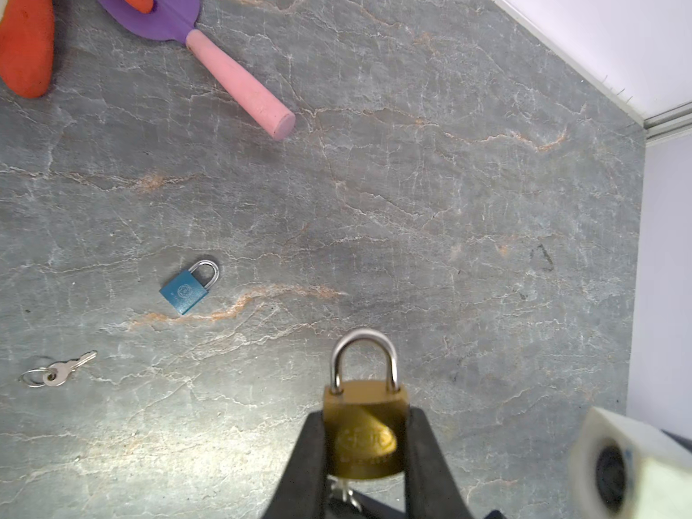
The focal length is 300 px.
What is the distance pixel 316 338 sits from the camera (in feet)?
0.939

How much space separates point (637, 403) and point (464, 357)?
0.358 m

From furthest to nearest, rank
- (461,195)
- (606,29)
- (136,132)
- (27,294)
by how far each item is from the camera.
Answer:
(606,29) → (461,195) → (136,132) → (27,294)

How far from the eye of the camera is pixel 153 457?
0.237 m

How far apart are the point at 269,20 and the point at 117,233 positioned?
22.3cm

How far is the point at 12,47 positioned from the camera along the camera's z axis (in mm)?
206

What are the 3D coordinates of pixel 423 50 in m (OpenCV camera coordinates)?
(0.092, -0.229, 0.350)

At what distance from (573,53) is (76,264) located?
66.9 centimetres

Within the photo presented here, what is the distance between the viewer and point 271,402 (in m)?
0.269

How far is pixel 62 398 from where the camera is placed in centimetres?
22.1

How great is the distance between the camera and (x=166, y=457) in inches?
9.45

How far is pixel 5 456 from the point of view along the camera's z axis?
0.209 meters

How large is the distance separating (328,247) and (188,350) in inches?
5.64

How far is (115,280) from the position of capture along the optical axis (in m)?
0.235

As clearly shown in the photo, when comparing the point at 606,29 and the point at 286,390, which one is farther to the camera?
the point at 606,29

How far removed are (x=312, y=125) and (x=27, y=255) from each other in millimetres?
236

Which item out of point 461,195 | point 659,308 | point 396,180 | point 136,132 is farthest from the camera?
point 659,308

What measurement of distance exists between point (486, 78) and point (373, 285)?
29.9 cm

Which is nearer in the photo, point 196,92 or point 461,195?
point 196,92

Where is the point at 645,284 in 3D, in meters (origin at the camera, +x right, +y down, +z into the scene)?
(0.507, 0.039, 0.488)

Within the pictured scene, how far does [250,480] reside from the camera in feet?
0.852

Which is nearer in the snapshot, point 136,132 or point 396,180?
point 136,132

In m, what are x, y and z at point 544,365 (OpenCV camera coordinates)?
(0.267, 0.133, 0.394)
